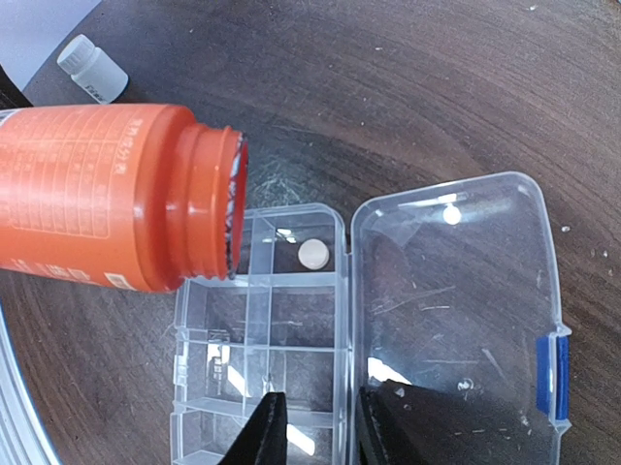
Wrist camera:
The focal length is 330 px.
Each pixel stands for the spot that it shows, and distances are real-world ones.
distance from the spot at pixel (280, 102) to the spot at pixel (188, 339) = 12.4 centimetres.
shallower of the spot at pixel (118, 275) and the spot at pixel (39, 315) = The spot at pixel (118, 275).
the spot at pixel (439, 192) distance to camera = 12.5 centimetres.
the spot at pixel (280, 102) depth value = 16.3 centimetres.
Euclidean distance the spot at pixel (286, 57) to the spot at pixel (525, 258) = 16.3 centimetres.
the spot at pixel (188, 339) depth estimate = 12.5 centimetres.
